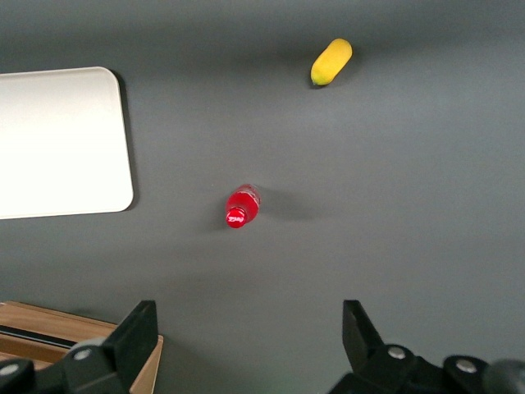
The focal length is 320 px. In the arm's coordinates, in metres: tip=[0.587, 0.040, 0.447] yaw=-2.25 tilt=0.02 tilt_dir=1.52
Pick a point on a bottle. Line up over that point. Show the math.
Bottle: at (243, 203)
Going straight down, the gripper lands at: (265, 192)
Gap right in the picture ≈ -0.029 m
Gap up in the picture ≈ 0.004 m
Picture right, in the arm's axes = (cos(yaw), sin(yaw)) = (cos(-2.25), sin(-2.25)) = (-0.628, -0.778)
Picture up, in the arm's axes = (-sin(yaw), cos(yaw)) = (0.778, -0.628)
Move = gap right · picture right + gap up · picture up = -0.029 · (-0.628, -0.778) + 0.004 · (0.778, -0.628) = (0.021, 0.020) m
Goal = tip + move = (0.587, 0.040) + (0.021, 0.020) = (0.608, 0.060) m
Distance to move = √(0.021² + 0.020²) = 0.029 m
Already lined up (within 0.02 m)? 0.029 ≥ 0.02, so no
